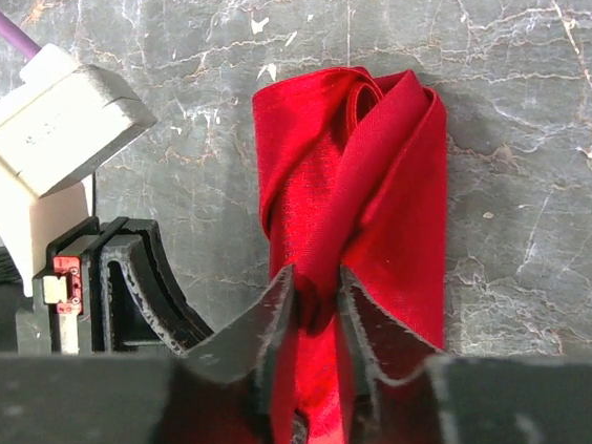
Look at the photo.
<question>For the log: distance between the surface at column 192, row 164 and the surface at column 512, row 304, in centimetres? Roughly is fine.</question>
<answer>18 centimeters.</answer>
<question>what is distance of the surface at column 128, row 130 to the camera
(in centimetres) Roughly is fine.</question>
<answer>15 centimeters.</answer>
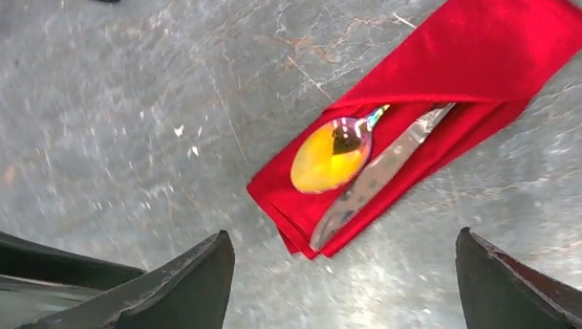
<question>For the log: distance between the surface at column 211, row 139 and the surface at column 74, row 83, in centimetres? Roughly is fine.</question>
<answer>17 centimeters.</answer>
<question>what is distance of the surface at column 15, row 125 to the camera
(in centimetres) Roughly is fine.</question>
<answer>52 centimeters.</answer>
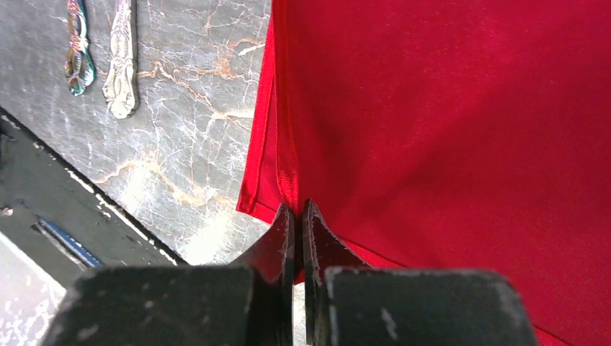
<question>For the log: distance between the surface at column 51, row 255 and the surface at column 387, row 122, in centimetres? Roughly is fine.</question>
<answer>31 centimeters.</answer>
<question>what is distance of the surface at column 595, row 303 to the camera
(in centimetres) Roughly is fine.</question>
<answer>14 centimeters.</answer>
